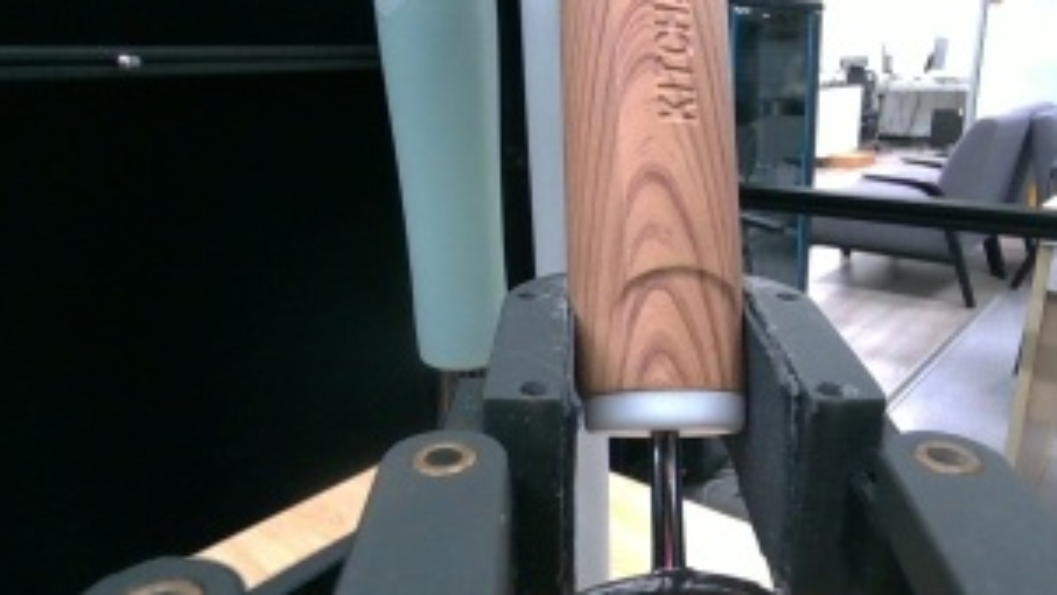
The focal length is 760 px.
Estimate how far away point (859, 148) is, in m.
5.233
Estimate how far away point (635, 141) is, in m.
0.099
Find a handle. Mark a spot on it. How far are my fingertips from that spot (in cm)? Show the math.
Where the fingertips would meet: pixel (667, 362), depth ≈ 11.2 cm
Handle: pixel (649, 75), depth ≈ 10.0 cm
Forward = object depth − fingertip depth = 10.0 − 11.2 = -1.2 cm
Right of the fingertips ≈ -0.3 cm
Down from the fingertips ≈ -3.9 cm
Distance = √(forward² + right² + down²) = √((-1.2)² + (-0.3)² + (-3.9)²) = 4.1 cm
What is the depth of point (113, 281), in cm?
108.9
